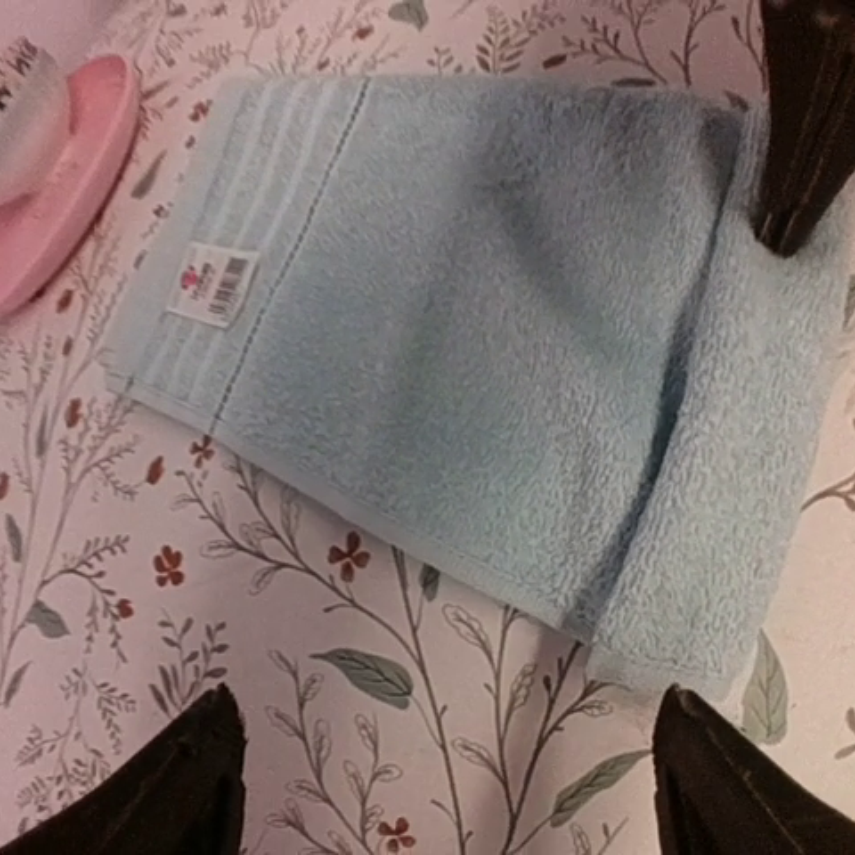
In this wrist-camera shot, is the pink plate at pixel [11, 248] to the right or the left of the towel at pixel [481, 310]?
left

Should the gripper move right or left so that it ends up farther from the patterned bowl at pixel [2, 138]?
right

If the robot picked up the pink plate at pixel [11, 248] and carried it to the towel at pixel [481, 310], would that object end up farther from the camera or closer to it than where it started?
closer

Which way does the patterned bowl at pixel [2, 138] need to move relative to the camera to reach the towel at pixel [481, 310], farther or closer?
closer

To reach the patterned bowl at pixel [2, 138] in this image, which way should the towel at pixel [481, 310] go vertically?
up

